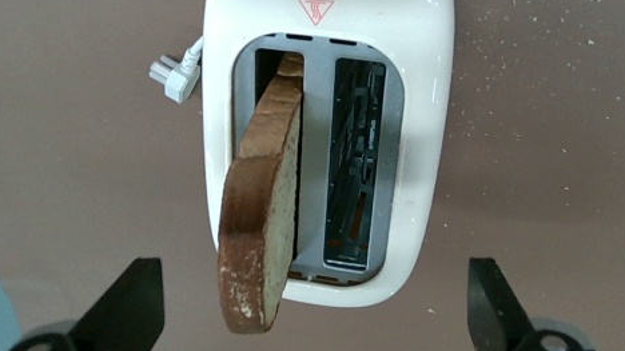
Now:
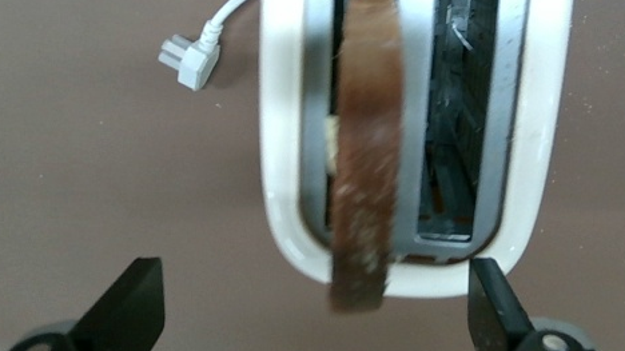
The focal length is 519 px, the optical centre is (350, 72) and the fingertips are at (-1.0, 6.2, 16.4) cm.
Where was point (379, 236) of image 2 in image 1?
[250, 298]
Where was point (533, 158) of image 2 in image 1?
[408, 218]
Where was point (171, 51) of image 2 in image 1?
[158, 71]
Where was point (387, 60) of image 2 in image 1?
[258, 182]
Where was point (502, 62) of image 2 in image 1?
[386, 145]
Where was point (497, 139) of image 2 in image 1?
[382, 201]
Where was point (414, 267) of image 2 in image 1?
[322, 285]
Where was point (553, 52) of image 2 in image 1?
[425, 141]
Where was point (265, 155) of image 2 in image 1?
[207, 193]
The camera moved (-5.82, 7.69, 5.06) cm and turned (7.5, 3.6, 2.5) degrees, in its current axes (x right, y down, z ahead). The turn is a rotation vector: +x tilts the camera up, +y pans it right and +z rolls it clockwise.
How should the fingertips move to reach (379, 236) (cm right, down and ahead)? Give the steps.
Same point in image 1: (250, 298)
Lens distortion: small
Corrected for the turn = (250, 298) rotated by (-7.5, -3.6, -2.5) degrees = (220, 394)
Parallax in x = 220 - 379 = -159 px
Pixels from centre = 220 - 350 = -130 px
Depth = (focal length * move right - pixels from centre * move ahead) / parallax = (519 * (-5.82) - (-130) * 5.06) / (-159) = (-3020.58 - (-657.8)) / (-159) = -2362.78 / (-159) = 14.9 cm
Right of the camera = (x - centre x) * depth / focal length = (379 - 350) * 14.9 / 519 = 0.8 cm
Down from the camera = (y - centre y) * depth / focal length = (236 - 72) * 14.9 / 519 = 4.7 cm
From the fingertips = (right, down, depth) - fingertips = (0.8, 4.7, 14.9) - (-1.0, 6.2, 16.4) = (1.8, -1.5, -1.5) cm
Would the fingertips close on that exact spot? maybe
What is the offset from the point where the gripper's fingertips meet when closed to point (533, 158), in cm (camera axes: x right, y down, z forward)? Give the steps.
Same point in image 1: (408, 218)
Lens distortion: small
Corrected for the turn = (408, 218) rotated by (-7.5, -3.6, -2.5) degrees = (385, 291)
Parallax in x = 385 - 533 = -148 px
Pixels from centre = 385 - 350 = 35 px
Depth = (focal length * move right - pixels from centre * move ahead) / parallax = (519 * (-5.82) - 35 * 5.06) / (-148) = (-3020.58 - 177.1) / (-148) = -3197.68 / (-148) = 21.6 cm
Right of the camera = (x - centre x) * depth / focal length = (533 - 350) * 21.6 / 519 = 7.6 cm
Down from the camera = (y - centre y) * depth / focal length = (158 - 72) * 21.6 / 519 = 3.6 cm
From the fingertips = (right, down, depth) - fingertips = (7.6, 3.6, 21.6) - (-1.0, 6.2, 16.4) = (8.6, -2.6, 5.2) cm
Would the fingertips close on that exact spot? no
